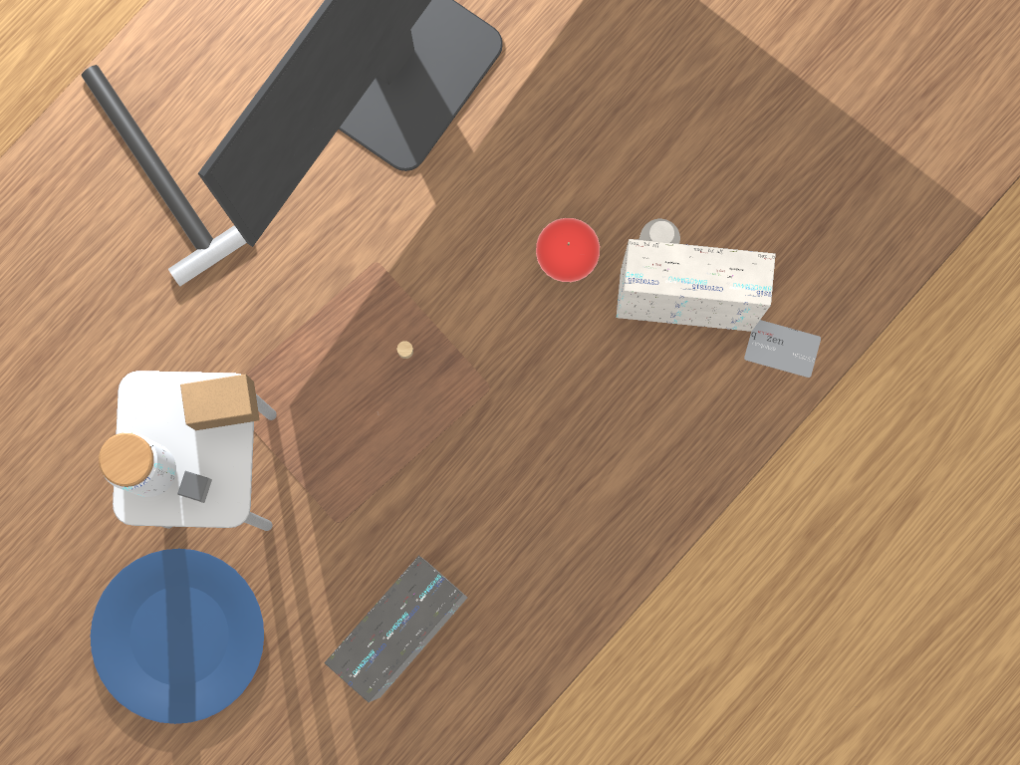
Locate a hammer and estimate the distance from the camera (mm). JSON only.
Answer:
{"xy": [163, 185], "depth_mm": 2606}

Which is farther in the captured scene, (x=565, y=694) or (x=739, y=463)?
(x=565, y=694)

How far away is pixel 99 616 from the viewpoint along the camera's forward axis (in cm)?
254.8

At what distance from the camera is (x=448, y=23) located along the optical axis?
8.677 ft

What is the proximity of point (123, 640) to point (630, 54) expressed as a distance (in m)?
0.971

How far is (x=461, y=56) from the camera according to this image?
103.91 inches

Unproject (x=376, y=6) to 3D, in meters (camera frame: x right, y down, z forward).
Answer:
(-0.147, -0.412, 2.285)

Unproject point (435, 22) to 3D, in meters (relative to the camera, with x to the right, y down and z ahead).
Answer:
(-0.094, -0.457, 2.645)

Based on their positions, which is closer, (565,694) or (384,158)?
(384,158)

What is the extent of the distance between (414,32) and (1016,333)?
1.372 m

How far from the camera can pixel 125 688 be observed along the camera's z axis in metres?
2.541

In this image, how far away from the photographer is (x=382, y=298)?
261.0cm

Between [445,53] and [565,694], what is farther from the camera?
[565,694]

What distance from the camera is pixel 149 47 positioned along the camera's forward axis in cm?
265.4

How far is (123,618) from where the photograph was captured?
255.9 centimetres

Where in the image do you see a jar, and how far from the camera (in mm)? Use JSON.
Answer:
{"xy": [136, 464], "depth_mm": 2162}

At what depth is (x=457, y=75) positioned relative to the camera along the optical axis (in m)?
2.637

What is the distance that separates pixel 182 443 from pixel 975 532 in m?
1.656

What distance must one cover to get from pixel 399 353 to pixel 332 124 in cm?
30.8
